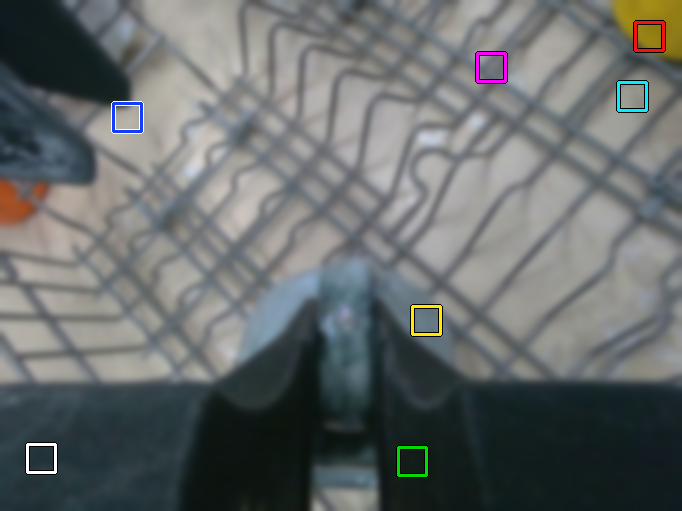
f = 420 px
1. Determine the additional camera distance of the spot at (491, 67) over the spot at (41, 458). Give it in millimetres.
approx. 231mm
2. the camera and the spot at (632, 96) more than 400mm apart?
no
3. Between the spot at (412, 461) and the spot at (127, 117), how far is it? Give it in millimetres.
approx. 358mm
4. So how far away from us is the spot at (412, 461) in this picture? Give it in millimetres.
approx. 60mm
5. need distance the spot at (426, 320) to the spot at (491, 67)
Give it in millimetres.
approx. 184mm
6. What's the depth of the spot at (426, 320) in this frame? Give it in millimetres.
approx. 166mm
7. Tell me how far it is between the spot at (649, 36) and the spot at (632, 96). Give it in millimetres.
approx. 30mm
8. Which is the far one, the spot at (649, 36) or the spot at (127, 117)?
the spot at (127, 117)
